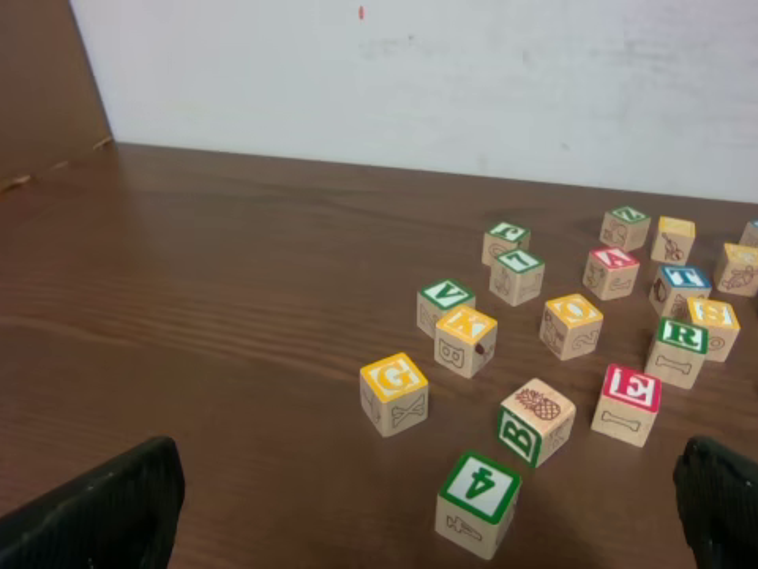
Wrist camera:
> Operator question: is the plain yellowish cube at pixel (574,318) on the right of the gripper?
yes
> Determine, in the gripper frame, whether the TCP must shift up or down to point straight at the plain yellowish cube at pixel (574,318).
down
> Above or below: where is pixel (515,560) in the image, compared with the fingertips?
below
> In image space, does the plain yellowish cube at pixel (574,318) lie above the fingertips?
yes
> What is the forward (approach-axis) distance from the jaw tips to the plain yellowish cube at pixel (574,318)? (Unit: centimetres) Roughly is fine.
22
